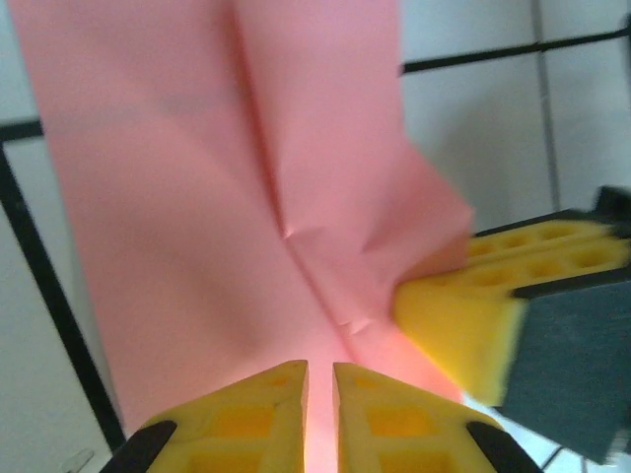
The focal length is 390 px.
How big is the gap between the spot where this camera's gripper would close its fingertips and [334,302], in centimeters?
3.0

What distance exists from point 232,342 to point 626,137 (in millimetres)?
252

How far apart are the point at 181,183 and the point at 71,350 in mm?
44

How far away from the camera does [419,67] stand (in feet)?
0.44

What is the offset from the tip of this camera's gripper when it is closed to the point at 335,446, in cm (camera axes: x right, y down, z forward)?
(0.6, 3.3, 3.1)

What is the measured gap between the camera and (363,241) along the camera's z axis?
0.12 m

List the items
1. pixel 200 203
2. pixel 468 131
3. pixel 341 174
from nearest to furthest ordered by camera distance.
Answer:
pixel 200 203 → pixel 341 174 → pixel 468 131

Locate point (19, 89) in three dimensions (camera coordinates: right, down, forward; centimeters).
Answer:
(-5.8, -2.9, 7.6)

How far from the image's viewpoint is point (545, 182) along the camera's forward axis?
0.18m

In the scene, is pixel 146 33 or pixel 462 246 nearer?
pixel 146 33

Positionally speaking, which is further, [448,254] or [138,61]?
[448,254]

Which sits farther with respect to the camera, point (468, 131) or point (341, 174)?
point (468, 131)

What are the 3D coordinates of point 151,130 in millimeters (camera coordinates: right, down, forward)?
(-37, -25, 89)

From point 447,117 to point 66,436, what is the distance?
14.7 cm

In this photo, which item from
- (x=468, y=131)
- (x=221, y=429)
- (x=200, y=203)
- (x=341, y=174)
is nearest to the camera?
(x=221, y=429)

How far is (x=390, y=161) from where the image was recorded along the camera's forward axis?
0.13 meters

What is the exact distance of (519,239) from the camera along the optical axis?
12.6 cm

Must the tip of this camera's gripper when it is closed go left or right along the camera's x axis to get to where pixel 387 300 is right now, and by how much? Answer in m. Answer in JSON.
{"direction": "right", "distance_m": 0.023}

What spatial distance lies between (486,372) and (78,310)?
0.329ft

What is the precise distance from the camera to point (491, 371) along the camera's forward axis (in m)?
0.10

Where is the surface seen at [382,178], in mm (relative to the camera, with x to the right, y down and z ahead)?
(22, -19, 125)

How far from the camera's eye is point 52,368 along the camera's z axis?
0.08m

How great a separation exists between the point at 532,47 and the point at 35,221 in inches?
7.63

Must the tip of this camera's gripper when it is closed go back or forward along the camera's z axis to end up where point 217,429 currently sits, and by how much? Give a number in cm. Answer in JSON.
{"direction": "back", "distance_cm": 2.6}

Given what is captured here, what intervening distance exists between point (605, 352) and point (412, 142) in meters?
0.08

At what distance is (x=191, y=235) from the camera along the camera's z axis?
0.10m

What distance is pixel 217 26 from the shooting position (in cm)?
9.5
